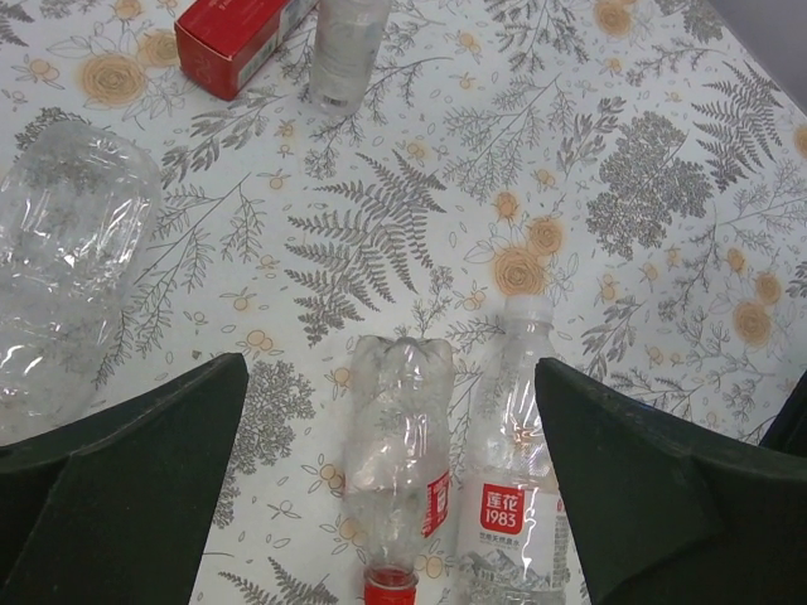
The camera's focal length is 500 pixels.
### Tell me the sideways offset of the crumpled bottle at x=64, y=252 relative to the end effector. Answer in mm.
left: 181 millimeters

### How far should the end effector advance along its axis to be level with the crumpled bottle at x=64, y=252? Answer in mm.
approximately 113 millimeters

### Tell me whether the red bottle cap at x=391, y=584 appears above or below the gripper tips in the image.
below

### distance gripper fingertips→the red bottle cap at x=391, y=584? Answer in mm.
approximately 189 millimeters

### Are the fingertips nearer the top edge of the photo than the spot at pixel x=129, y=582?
yes

